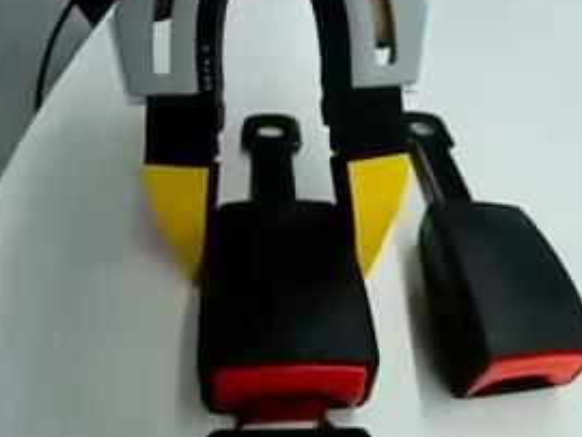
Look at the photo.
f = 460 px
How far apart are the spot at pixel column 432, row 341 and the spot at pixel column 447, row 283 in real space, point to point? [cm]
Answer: 2.4
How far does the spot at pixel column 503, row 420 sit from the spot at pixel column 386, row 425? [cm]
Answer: 4.4
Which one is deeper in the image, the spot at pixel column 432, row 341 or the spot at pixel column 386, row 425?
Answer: spot at pixel column 432, row 341
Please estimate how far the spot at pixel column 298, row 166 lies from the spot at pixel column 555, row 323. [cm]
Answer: 13.4
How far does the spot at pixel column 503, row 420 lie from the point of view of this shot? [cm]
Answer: 13.9
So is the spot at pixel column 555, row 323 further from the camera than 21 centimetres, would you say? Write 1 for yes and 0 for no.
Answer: 0
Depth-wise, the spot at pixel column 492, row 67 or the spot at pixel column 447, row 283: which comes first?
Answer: spot at pixel column 447, row 283
